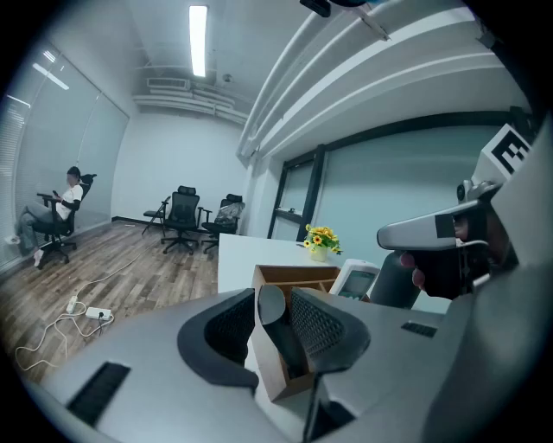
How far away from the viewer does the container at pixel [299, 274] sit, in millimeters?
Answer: 235 millimeters
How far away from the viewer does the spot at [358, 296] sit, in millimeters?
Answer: 164 millimeters
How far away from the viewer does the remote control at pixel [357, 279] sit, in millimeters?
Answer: 157 millimeters
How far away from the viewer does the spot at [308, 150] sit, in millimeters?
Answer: 1545 millimeters
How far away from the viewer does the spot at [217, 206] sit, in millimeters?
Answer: 2903 millimeters
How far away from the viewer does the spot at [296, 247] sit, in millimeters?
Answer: 790 millimeters
